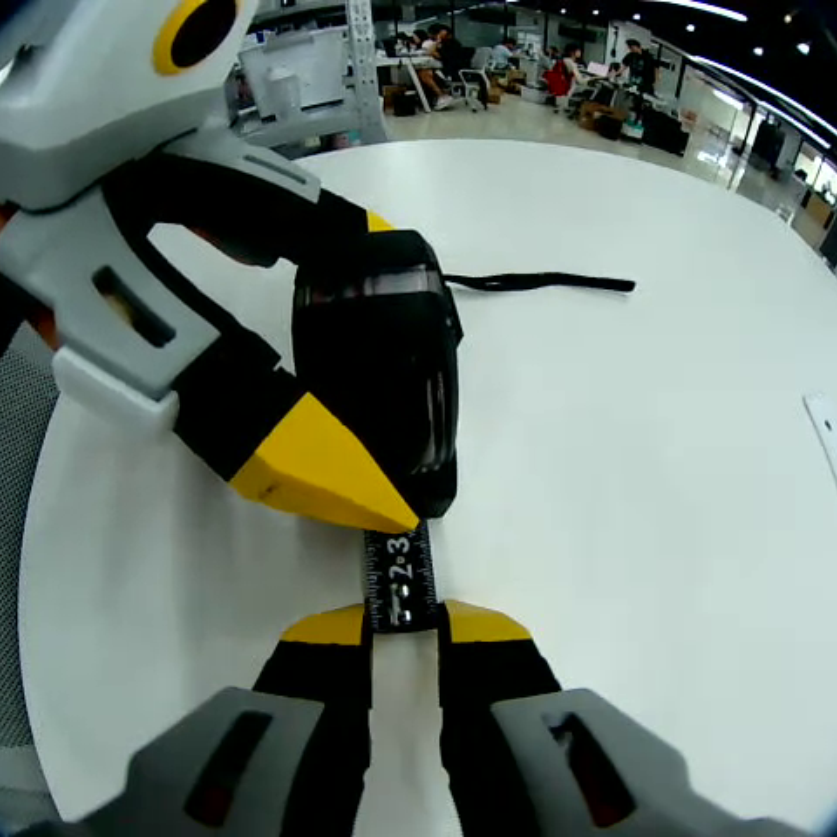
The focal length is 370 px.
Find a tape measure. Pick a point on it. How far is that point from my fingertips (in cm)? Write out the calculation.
Where the fingertips would meet: at (415, 600), depth ≈ 12.5 cm
Tape measure: at (401, 602), depth ≈ 11.0 cm
Ahead = object depth - fingertip depth = 11.0 - 12.5 = -1.5 cm
Right of the fingertips ≈ -0.5 cm
Down from the fingertips ≈ -0.7 cm
Total distance = √(ahead² + right² + down²) = √((-1.5)² + (-0.5)² + (-0.7)²) = 1.7 cm
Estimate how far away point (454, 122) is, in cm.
230.2
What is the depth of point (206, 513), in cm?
14.5
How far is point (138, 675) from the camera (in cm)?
10.6
